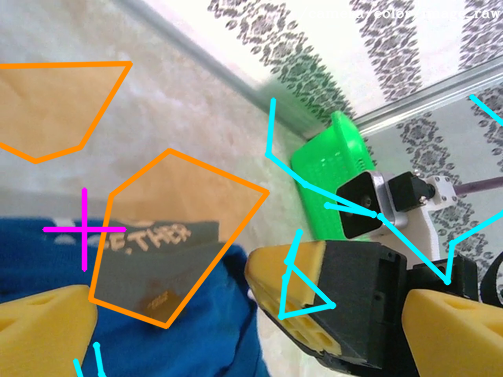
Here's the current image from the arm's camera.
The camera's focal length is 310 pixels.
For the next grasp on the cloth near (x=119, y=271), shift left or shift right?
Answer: left
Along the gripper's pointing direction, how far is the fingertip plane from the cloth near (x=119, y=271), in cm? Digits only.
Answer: 3.8
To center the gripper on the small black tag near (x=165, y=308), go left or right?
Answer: left
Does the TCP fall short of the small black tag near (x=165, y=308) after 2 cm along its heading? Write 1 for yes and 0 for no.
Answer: 1
